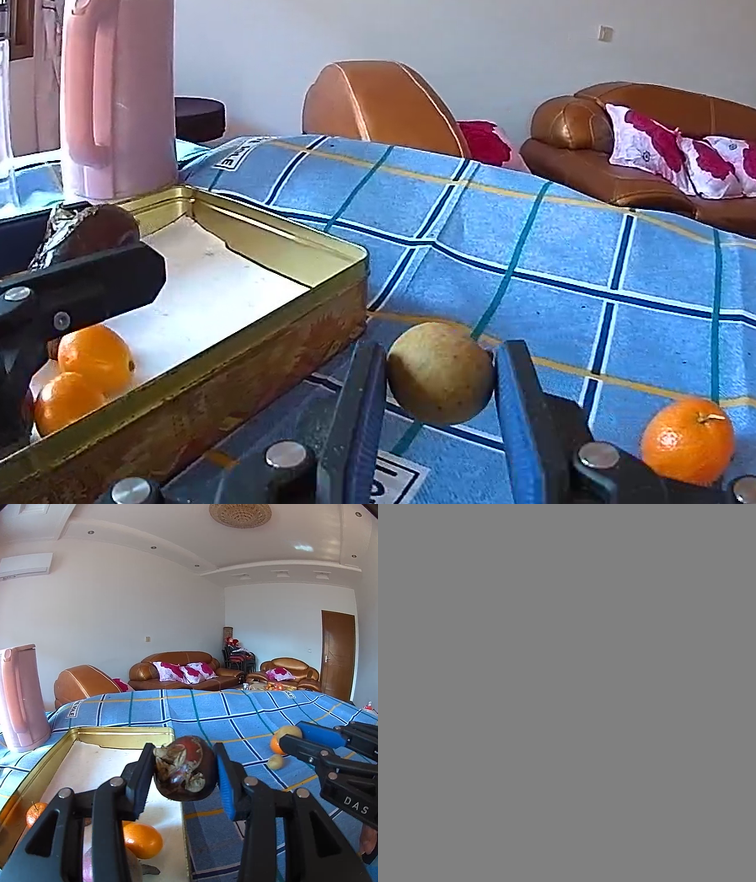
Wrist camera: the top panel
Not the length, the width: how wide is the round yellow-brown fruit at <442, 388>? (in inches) ~1 inch.
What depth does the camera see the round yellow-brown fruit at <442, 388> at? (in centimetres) ~11 centimetres.
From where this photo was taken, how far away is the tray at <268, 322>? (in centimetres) ~23 centimetres.
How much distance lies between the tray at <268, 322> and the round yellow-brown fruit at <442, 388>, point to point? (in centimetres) ~14 centimetres.
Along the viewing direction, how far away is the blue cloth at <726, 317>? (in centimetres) ~32 centimetres.
